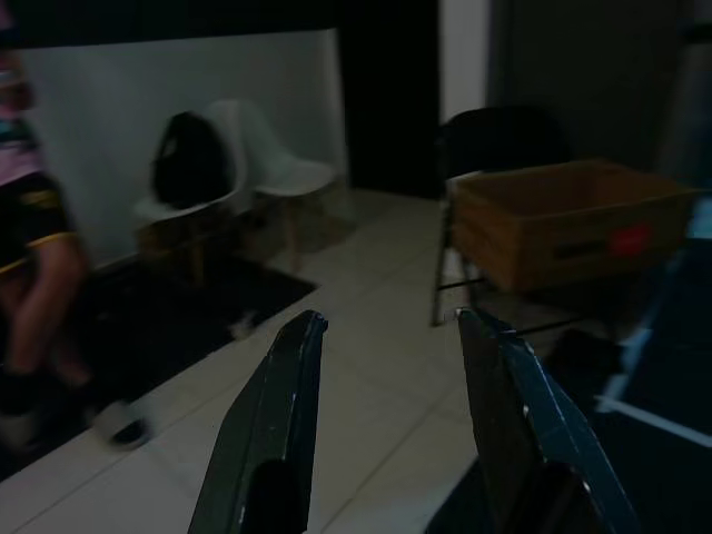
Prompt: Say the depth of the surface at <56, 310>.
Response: 107.7 cm.

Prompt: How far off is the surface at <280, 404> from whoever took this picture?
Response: About 7.4 cm from the camera.

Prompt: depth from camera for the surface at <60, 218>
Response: Its depth is about 106.0 cm.

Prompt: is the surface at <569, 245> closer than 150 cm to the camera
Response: Yes.

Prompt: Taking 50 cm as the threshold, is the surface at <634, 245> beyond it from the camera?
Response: Yes.

